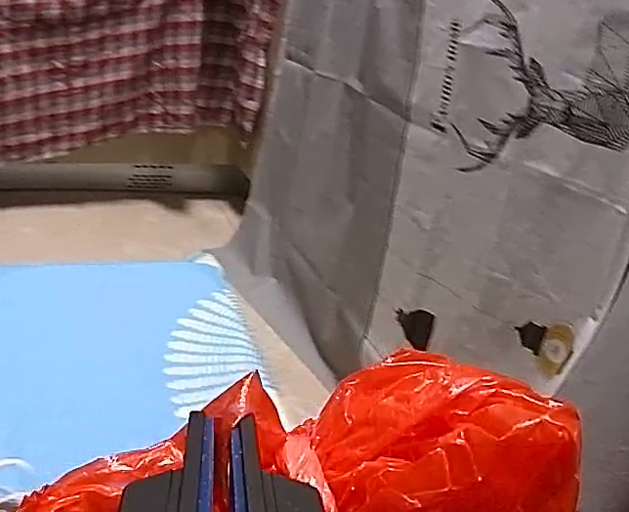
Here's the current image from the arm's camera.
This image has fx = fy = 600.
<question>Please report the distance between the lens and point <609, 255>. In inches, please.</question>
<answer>Roughly 20.0 inches from the viewpoint.</answer>
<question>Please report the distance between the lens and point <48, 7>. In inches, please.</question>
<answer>Roughly 38.6 inches from the viewpoint.</answer>
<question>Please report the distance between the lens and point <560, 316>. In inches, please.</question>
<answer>Roughly 22.1 inches from the viewpoint.</answer>
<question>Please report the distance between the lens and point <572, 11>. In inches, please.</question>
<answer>Roughly 18.9 inches from the viewpoint.</answer>
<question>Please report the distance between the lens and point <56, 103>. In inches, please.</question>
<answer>Roughly 42.3 inches from the viewpoint.</answer>
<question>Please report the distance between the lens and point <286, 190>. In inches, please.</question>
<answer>Roughly 42.8 inches from the viewpoint.</answer>
